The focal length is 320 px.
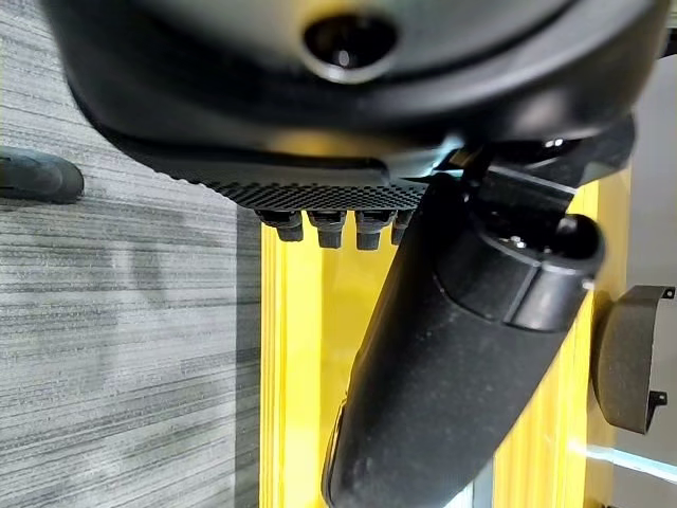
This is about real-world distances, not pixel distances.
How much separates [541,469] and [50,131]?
711 mm

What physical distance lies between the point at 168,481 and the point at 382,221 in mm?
682

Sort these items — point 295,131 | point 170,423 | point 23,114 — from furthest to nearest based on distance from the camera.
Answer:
point 170,423 > point 23,114 > point 295,131

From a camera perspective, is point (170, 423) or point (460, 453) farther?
point (170, 423)

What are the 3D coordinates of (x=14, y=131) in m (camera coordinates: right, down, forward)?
(-0.462, -0.185, 0.428)

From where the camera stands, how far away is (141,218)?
536 millimetres

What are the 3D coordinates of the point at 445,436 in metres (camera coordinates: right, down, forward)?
(0.019, 0.034, 0.065)

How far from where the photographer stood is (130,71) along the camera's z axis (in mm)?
42

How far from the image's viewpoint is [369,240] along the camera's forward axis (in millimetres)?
179

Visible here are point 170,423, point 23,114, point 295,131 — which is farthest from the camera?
point 170,423

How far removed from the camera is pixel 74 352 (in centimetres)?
47.9

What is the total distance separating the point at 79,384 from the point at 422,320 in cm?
62.6

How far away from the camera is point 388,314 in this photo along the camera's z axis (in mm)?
64

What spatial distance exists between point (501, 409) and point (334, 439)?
1.67 inches

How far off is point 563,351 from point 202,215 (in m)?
0.594

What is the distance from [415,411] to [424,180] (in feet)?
0.156

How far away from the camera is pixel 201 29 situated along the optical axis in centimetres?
3.8

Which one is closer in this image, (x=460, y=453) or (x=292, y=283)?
(x=460, y=453)

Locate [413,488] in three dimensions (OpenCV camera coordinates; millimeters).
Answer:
(13, 49, 71)

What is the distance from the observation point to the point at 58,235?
46.4 cm

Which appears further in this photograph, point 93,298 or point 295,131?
point 93,298

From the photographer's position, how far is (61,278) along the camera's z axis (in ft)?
1.535

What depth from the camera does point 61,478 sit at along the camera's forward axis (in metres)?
0.468
